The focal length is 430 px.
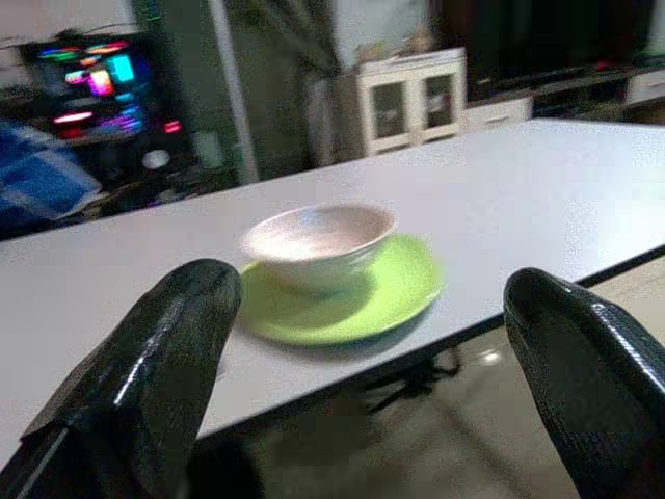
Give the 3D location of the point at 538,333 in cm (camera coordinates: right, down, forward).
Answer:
(4.1, 1.7, 8.6)

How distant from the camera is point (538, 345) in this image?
0.284 feet

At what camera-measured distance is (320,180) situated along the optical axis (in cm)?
87.6

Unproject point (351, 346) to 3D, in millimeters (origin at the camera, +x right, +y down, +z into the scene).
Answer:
(11, 81, 352)

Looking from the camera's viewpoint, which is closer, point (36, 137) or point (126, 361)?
point (126, 361)

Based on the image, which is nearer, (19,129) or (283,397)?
(283,397)

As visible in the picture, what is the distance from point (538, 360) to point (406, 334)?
0.278 m

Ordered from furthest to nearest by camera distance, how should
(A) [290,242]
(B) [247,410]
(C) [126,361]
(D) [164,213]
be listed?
(D) [164,213]
(A) [290,242]
(B) [247,410]
(C) [126,361]

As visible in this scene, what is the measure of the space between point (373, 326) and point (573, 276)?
21.3cm

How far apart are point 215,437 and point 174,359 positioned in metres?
0.255

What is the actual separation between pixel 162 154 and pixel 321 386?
3.120ft

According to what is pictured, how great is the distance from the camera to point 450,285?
0.424 meters

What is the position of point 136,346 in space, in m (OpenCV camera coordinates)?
(-0.031, 0.015, 0.065)

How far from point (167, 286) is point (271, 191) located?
78.0 centimetres

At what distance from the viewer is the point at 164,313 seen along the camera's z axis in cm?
7.2

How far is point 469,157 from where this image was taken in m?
0.885

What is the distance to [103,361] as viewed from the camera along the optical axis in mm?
63

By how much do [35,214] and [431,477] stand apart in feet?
3.285

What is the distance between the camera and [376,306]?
0.391 meters

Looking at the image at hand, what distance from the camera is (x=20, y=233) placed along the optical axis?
869 millimetres

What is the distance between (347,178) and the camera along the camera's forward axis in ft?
2.824

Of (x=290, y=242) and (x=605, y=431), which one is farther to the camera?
(x=290, y=242)

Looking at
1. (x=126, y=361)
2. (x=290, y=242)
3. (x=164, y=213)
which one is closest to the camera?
(x=126, y=361)
